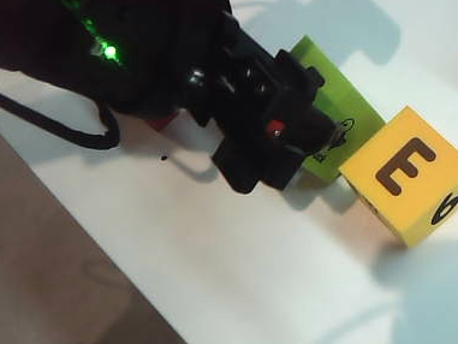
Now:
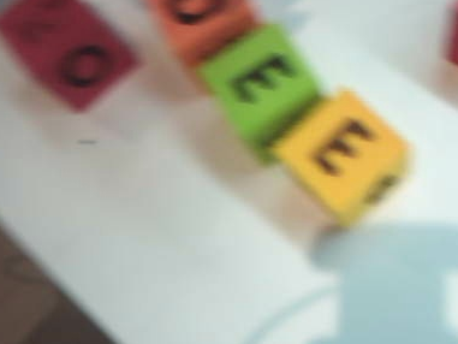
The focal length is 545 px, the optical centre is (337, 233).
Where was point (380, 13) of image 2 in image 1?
[444, 35]
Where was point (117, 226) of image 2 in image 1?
[191, 240]
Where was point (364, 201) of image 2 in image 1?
[428, 220]
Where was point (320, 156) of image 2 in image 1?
[385, 176]
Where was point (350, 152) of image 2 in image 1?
[413, 173]
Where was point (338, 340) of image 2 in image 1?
out of view
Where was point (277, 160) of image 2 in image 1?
[342, 179]
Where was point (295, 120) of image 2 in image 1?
[359, 142]
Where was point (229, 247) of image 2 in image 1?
[294, 261]
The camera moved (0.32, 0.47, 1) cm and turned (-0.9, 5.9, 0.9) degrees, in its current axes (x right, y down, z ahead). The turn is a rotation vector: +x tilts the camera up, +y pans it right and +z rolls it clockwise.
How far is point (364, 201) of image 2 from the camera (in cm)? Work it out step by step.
In image 1: (428, 220)
Lens distortion: small
Corrected for the turn = (428, 220) rotated by (0.9, -5.9, -0.9) degrees = (371, 211)
Parallax in y = 211 - 201 = 10 px
Pixels from centre = 211 - 233 = -22 px
Depth = (focal length * move down - pixels from centre * move ahead) / parallax = (545 * 0.47 - (-22) * 1) / 10 = (256.15 - (-22)) / 10 = 278.15 / 10 = 27.8 cm
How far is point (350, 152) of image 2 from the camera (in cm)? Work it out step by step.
In image 1: (413, 173)
Lens distortion: small
Corrected for the turn = (413, 173) rotated by (0.9, -5.9, -0.9) degrees = (355, 164)
Parallax in y = 164 - 152 = 12 px
Pixels from centre = 164 - 233 = -69 px
Depth = (focal length * move down - pixels from centre * move ahead) / parallax = (545 * 0.47 - (-69) * 1) / 12 = (256.15 - (-69)) / 12 = 325.15 / 12 = 27.1 cm
